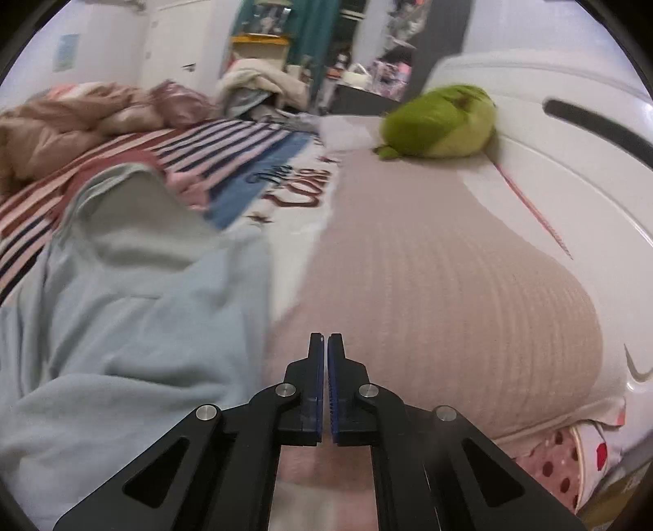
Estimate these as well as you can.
Seen from the camera, the point at (484, 172) lies at a depth of 44 centimetres.
Out of the point at (338, 98) and the point at (356, 394), closest to the camera is the point at (356, 394).
The estimated depth of the point at (499, 398) from the camera is 11 centimetres.
Relative to the camera, the point at (333, 369) sits at a depth of 9 centimetres.
